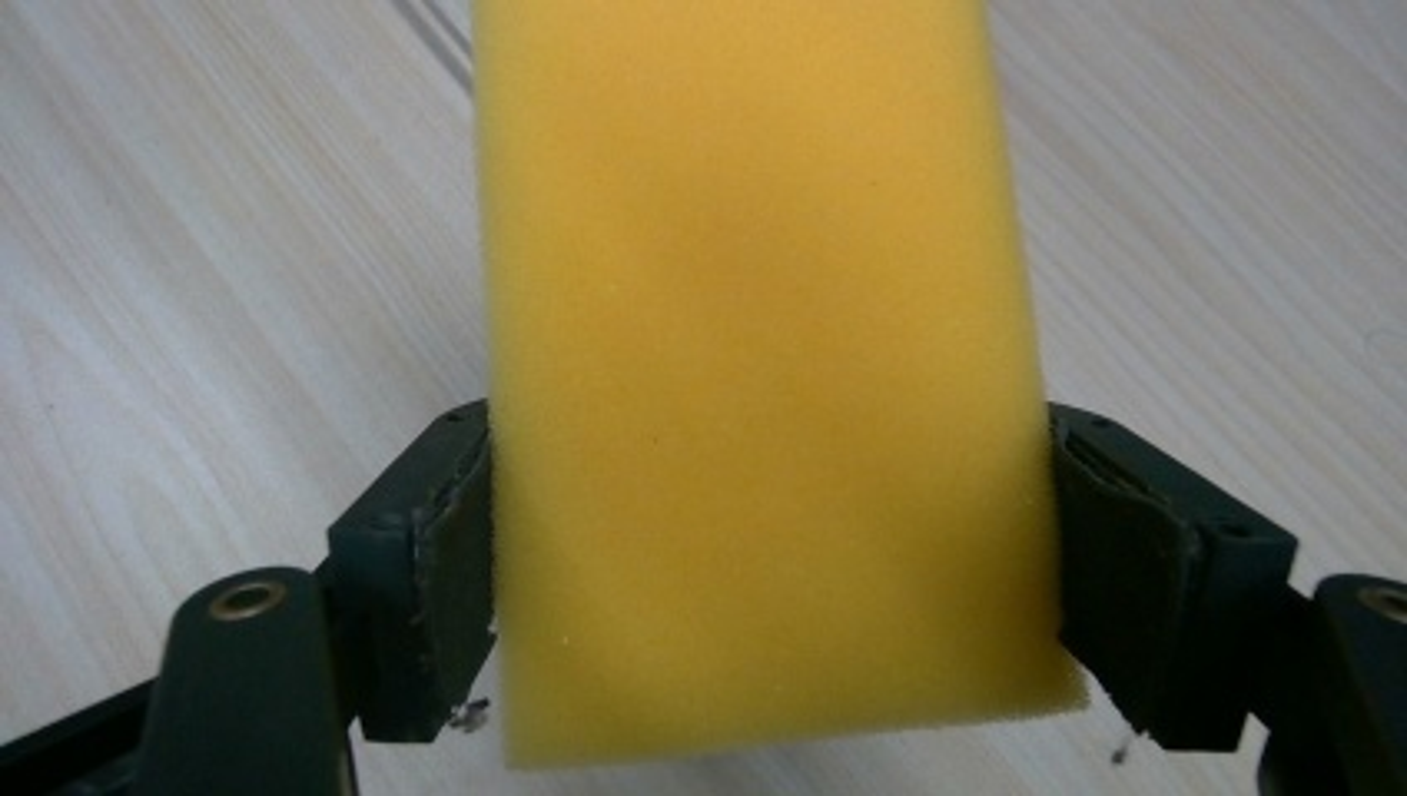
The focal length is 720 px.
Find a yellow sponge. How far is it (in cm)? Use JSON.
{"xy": [774, 505], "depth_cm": 8.4}
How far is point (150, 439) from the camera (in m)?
0.177
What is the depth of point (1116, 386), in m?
0.218
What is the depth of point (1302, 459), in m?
0.219
